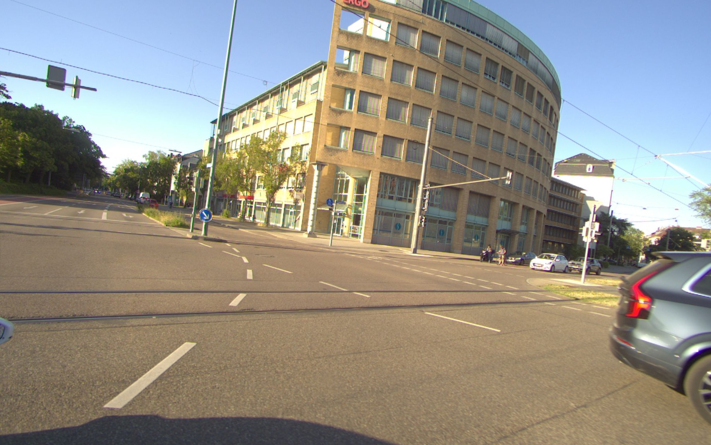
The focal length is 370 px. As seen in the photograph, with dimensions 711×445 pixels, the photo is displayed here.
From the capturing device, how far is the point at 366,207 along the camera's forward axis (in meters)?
35.4

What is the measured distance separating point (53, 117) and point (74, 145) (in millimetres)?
8831

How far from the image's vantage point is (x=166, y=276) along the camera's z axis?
775cm

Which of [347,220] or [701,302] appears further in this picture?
[347,220]

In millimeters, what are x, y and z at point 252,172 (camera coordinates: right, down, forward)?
(-14236, -7789, 49859)

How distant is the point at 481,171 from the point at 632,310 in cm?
3896

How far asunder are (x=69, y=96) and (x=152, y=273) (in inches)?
515

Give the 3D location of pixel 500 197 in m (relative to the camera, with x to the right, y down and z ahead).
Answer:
(16.80, -3.92, 42.79)

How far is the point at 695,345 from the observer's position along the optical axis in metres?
3.66

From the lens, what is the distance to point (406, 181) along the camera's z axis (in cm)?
3721

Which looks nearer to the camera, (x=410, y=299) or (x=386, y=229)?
(x=410, y=299)

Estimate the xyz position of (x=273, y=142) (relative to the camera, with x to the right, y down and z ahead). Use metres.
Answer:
(-9.63, -9.98, 42.07)

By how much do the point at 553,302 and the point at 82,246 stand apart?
48.8 feet

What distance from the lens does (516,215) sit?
4605 centimetres

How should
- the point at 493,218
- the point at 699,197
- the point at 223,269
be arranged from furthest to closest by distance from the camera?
the point at 699,197
the point at 493,218
the point at 223,269

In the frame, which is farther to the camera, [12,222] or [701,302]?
[12,222]

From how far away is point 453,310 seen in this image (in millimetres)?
8239

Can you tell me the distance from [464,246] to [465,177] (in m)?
7.48

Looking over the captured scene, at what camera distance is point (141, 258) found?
9.84 metres

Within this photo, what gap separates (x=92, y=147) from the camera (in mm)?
72453

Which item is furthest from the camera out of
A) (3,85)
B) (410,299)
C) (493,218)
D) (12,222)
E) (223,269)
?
(493,218)

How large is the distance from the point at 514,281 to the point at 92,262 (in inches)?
644

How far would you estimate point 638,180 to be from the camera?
19.4 meters
